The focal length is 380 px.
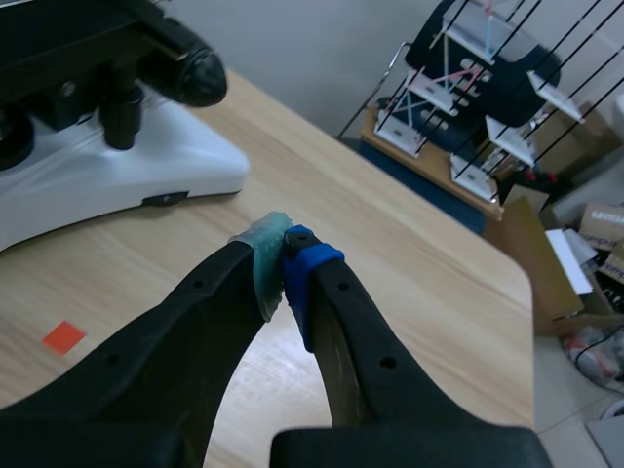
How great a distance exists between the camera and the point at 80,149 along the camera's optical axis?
283 millimetres

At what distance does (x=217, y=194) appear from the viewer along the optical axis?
1.324ft

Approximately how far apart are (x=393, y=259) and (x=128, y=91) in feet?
1.083

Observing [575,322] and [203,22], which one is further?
[575,322]

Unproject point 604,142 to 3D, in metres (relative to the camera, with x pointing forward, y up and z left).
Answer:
(1.565, 0.371, -1.189)

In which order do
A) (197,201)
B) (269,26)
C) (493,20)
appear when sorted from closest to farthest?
(197,201) → (493,20) → (269,26)

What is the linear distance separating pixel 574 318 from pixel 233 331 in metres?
1.895

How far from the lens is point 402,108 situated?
1223 mm

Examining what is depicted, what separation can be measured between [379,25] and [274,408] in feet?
4.337

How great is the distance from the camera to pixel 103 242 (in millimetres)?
322

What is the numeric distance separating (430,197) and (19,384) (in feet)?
3.391

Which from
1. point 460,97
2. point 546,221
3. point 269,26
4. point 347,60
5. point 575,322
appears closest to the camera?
point 269,26

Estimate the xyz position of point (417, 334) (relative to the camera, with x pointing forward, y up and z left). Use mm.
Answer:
(415, -112, -108)

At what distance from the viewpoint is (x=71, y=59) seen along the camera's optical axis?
18.8 centimetres

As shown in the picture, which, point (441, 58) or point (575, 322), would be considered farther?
point (575, 322)

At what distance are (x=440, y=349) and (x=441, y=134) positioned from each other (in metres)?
1.040

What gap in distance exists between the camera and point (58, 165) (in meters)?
0.270

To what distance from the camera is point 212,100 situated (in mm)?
298

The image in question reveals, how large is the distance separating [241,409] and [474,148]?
4.109 ft

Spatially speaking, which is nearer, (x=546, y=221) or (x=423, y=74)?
(x=423, y=74)

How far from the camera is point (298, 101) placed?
1465 millimetres

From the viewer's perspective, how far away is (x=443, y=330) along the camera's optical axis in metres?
0.435

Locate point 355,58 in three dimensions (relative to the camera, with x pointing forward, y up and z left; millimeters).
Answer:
(1375, 627, -135)
